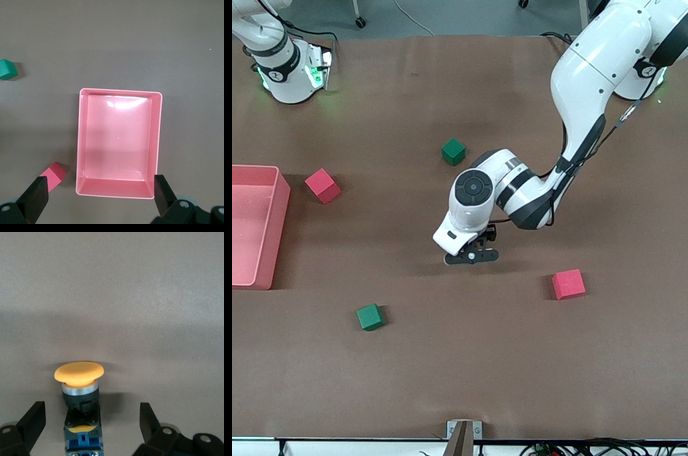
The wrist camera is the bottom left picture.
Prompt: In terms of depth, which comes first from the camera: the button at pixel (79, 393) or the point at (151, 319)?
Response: the button at pixel (79, 393)

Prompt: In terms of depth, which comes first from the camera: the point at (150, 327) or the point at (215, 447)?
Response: the point at (215, 447)

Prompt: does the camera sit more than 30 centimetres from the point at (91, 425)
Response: no

